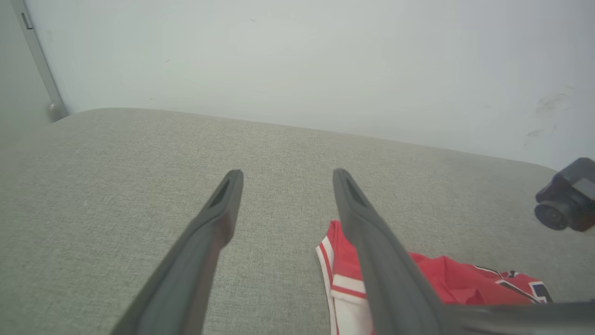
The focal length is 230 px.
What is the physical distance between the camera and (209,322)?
0.16m

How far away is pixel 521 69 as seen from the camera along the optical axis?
0.55 meters

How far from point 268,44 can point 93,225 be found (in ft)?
1.62

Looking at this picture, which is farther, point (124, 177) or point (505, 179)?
point (505, 179)

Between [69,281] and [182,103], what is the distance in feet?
1.82

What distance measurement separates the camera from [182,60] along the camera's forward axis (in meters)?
0.57

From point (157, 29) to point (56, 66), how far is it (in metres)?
0.34

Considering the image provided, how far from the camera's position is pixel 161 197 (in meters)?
0.24

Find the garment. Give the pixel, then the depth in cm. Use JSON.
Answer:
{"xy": [465, 279], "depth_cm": 16.6}

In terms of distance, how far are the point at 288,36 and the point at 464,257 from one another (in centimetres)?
53.1

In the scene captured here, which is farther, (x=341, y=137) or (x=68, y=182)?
(x=341, y=137)

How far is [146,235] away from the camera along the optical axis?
8.09 inches

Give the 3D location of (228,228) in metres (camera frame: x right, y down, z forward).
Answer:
(-0.024, 0.025, 0.082)

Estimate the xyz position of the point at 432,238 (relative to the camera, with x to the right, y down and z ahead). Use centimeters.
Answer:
(15.4, 8.9, 24.9)

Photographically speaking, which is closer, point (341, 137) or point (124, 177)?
point (124, 177)

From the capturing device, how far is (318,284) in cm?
19.3

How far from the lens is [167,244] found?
0.660 ft

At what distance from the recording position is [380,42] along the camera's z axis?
0.53 metres
